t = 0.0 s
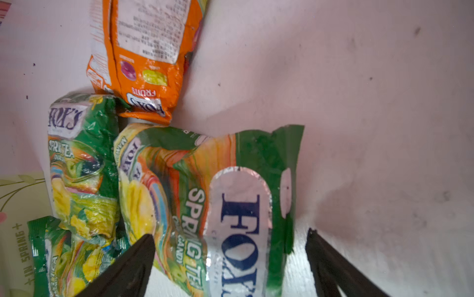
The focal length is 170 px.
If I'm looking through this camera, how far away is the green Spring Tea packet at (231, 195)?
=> The range from the camera to the green Spring Tea packet at (231, 195) is 83 millimetres.
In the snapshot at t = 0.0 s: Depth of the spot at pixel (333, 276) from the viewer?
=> The spot at pixel (333, 276) appears at a camera distance of 71 millimetres.
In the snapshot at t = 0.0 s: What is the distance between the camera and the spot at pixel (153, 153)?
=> The spot at pixel (153, 153) has a depth from the camera of 109 millimetres.
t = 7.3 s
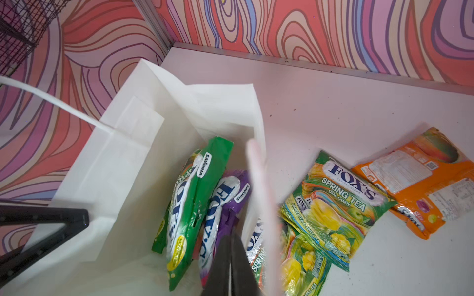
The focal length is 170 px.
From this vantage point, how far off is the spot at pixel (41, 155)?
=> In this image, the depth of the spot at pixel (41, 155) is roughly 423 millimetres.
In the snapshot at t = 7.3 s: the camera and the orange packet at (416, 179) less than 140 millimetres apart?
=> No
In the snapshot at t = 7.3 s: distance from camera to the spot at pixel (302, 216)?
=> The spot at pixel (302, 216) has a depth from the camera of 297 millimetres.
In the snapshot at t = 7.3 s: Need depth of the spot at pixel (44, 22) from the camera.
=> In camera coordinates, the spot at pixel (44, 22) has a depth of 357 millimetres.
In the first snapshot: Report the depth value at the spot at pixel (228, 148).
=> In camera coordinates, the spot at pixel (228, 148) has a depth of 86 millimetres.
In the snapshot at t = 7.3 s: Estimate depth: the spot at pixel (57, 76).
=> The spot at pixel (57, 76) sits 404 millimetres from the camera.
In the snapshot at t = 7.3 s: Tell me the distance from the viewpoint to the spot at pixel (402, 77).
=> The range from the camera to the spot at pixel (402, 77) is 379 millimetres.
